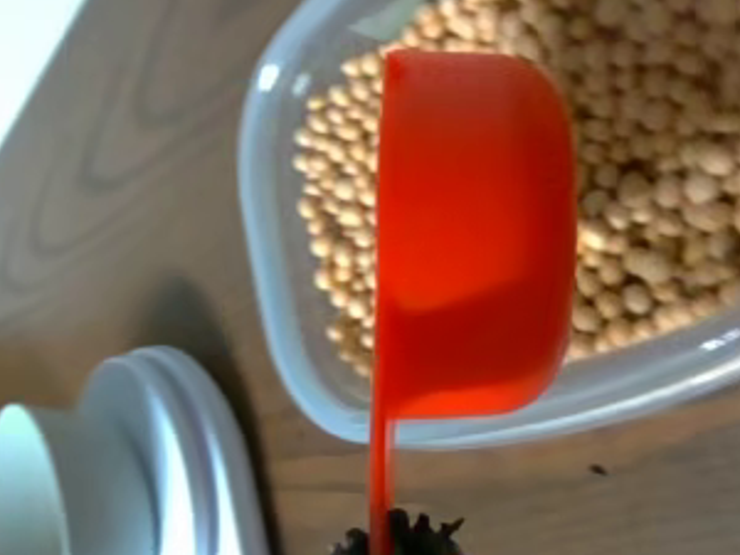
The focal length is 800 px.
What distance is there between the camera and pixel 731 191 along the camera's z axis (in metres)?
0.16

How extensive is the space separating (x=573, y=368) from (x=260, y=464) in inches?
9.31

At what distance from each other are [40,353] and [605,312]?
52.4cm

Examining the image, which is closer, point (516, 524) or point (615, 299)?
point (615, 299)

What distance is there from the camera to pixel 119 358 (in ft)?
1.30

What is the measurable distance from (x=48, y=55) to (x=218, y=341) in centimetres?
29.5

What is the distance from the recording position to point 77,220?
53.6 cm

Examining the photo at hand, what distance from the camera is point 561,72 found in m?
0.18

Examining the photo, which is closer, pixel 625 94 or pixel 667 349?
pixel 667 349

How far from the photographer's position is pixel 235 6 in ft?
1.25

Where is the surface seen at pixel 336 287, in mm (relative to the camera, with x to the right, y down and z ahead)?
(-9, 3, 228)

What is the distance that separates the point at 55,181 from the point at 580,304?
18.68 inches

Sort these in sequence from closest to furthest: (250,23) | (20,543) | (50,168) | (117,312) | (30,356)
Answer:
(250,23) < (20,543) < (117,312) < (50,168) < (30,356)

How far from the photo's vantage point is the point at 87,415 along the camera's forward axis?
1.261 feet

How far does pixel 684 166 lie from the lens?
0.16 meters

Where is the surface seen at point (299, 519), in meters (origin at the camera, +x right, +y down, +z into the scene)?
(-0.031, 0.106, 0.345)

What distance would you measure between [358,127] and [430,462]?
12.5cm

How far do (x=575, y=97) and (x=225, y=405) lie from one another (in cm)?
24.5

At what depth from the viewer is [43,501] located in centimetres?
42.3

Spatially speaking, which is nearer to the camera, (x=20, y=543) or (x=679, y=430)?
(x=679, y=430)

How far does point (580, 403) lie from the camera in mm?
155

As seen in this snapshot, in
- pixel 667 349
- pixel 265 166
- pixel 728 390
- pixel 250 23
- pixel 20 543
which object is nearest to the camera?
pixel 667 349

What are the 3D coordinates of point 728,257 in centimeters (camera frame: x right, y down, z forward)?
(7.2, -0.4, 16.0)
